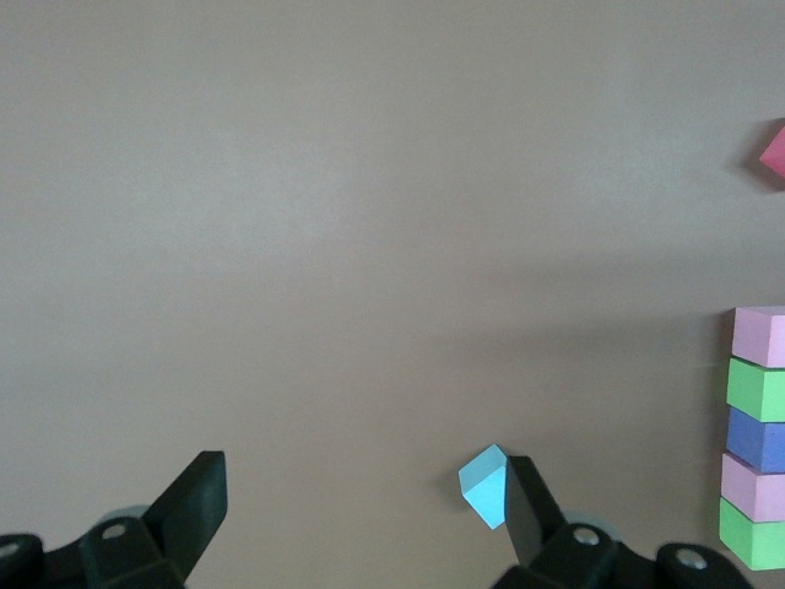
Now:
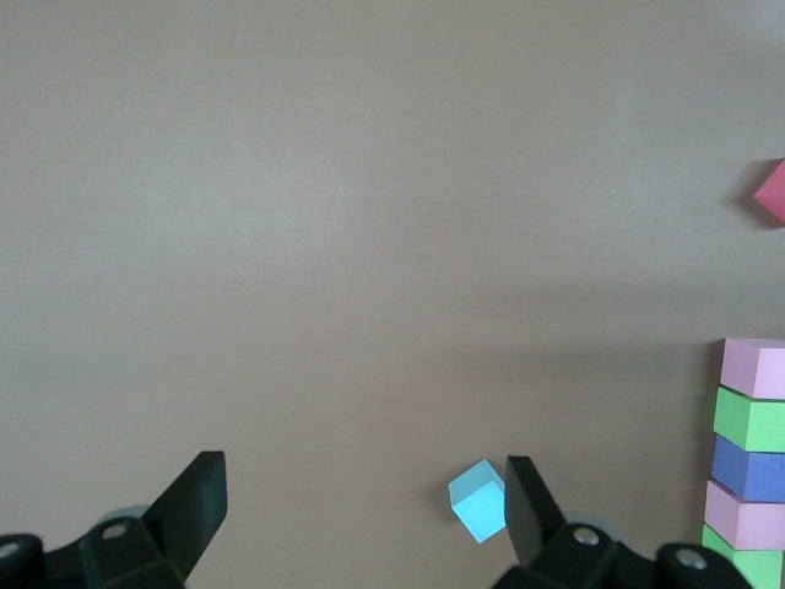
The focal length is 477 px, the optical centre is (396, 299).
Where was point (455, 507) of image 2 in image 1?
[466, 494]
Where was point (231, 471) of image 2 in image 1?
[233, 470]
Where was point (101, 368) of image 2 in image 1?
[99, 374]
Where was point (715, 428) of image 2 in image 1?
[729, 400]
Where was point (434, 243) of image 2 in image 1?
[430, 227]
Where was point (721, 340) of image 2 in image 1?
[731, 310]
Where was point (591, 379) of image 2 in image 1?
[599, 357]
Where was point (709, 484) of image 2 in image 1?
[724, 457]
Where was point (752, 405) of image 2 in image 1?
[766, 375]
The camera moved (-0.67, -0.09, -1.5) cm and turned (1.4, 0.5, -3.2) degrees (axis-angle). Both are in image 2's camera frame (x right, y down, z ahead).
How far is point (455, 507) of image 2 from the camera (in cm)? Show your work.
Match in image 1: (466, 494)
Lens distortion: small
Corrected for the turn = (466, 494) rotated by (-1.4, -0.5, 3.2) degrees = (451, 511)
Disparity in x = 451 - 455 = -4 px, too small to triangulate
Estimated depth ≈ 57.5 cm
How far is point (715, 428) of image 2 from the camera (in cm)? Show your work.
Match in image 1: (729, 400)
Lens distortion: small
Corrected for the turn = (729, 400) rotated by (-1.4, -0.5, 3.2) degrees = (718, 430)
Disparity in x = 718 - 715 = 3 px, too small to triangulate
Estimated depth ≈ 61.1 cm
